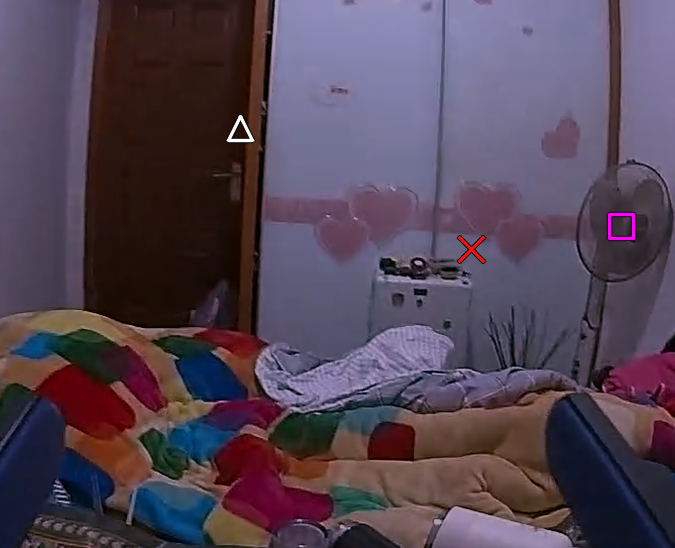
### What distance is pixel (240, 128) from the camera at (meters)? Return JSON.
{"answer_m": 2.90}

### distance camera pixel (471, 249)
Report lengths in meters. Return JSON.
{"answer_m": 2.45}

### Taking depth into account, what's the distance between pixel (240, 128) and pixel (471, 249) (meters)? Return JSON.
{"answer_m": 1.27}

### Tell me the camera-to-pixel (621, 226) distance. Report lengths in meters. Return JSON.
{"answer_m": 1.92}

